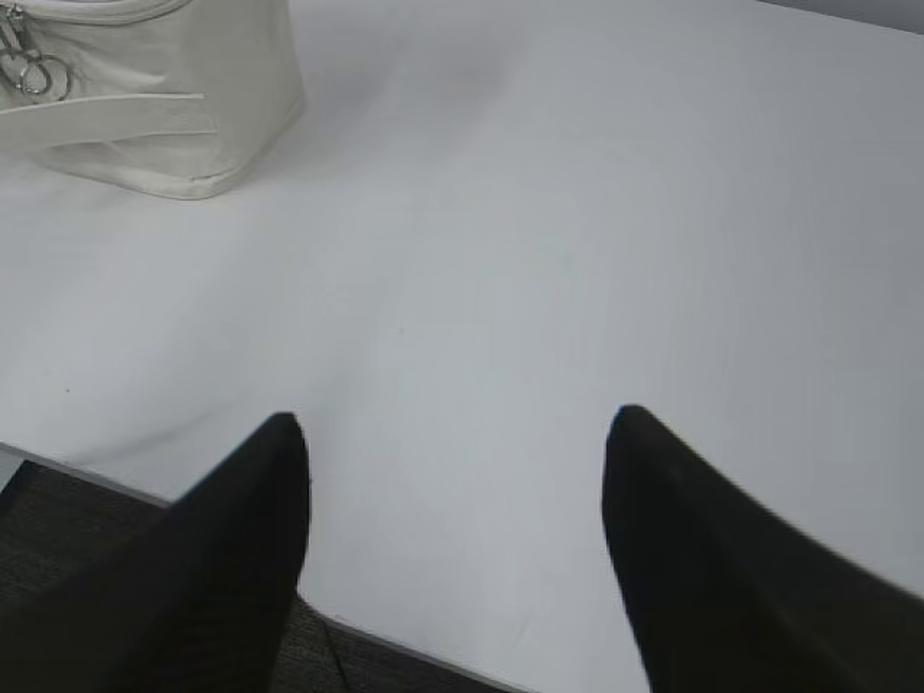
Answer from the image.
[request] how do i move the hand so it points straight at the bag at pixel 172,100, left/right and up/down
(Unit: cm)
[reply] 15.2 to the left, then 2.1 up
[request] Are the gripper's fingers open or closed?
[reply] Open
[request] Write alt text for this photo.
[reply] A pale fabric bag sits at the corner of a mostly empty white table, with two dark gripper fingers in the foreground.
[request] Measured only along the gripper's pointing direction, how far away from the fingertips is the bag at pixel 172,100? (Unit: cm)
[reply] 31.5
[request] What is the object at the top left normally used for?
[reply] Carrying or storing things
